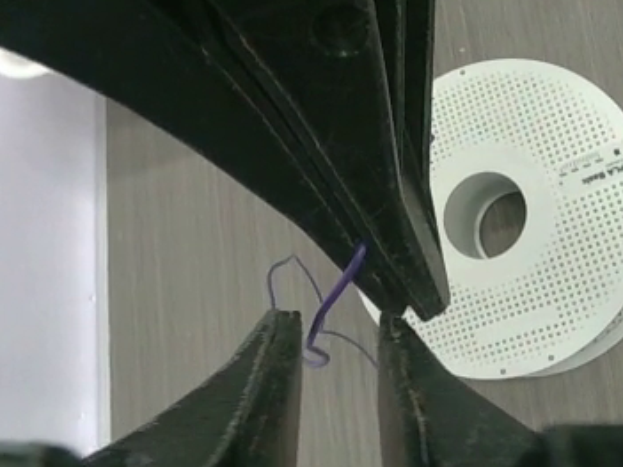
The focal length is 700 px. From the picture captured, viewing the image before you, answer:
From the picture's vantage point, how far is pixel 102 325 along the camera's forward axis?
28.57 inches

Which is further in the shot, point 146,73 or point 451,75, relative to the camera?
point 451,75

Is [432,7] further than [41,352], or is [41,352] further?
[41,352]

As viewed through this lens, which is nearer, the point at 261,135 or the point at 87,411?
the point at 261,135

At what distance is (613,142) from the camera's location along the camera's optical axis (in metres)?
0.385

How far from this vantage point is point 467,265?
0.427 meters

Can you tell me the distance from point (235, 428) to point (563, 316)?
1.113 ft

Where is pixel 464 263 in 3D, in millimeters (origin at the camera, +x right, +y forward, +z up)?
(95, 429, -19)

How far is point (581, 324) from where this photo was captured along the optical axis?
38.0cm

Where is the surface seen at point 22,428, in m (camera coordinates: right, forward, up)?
(-0.269, 0.660, -0.182)

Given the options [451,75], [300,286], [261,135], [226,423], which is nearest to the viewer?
[226,423]

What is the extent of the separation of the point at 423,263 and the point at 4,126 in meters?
0.670

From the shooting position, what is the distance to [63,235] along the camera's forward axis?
2.436 feet

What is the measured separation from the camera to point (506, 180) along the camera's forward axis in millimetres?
444

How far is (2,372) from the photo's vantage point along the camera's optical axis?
25.90 inches

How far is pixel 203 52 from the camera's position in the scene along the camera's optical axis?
0.100 meters

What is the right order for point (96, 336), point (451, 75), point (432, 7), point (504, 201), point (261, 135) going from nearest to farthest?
point (261, 135)
point (432, 7)
point (451, 75)
point (504, 201)
point (96, 336)

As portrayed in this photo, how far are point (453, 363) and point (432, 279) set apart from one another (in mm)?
291

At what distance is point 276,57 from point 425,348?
0.175 ft

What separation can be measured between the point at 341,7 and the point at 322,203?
0.041 metres

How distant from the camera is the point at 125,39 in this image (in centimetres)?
9.5

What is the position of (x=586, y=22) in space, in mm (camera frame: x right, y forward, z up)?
(191, 473, 146)

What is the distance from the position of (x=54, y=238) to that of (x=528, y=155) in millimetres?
511
